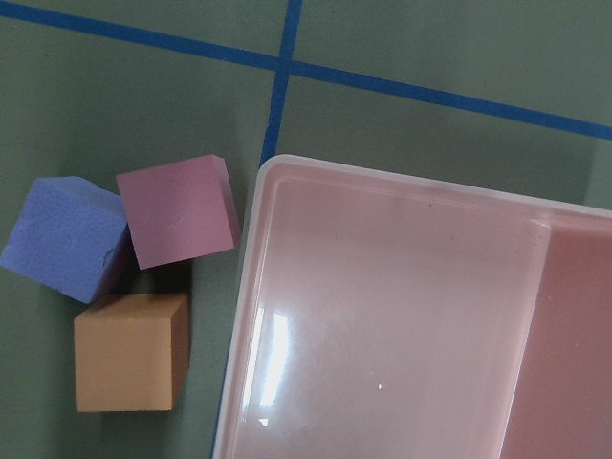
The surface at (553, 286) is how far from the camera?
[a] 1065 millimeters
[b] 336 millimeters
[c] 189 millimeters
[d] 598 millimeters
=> [b] 336 millimeters
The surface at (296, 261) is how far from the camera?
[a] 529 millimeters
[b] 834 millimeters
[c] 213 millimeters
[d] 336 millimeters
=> [d] 336 millimeters
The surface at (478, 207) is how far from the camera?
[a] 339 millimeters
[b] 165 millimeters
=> [a] 339 millimeters
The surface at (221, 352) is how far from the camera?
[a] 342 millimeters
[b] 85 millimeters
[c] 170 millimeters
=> [a] 342 millimeters
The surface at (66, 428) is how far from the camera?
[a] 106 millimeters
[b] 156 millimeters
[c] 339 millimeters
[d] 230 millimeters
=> [c] 339 millimeters
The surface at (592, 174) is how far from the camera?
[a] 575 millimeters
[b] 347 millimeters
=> [b] 347 millimeters
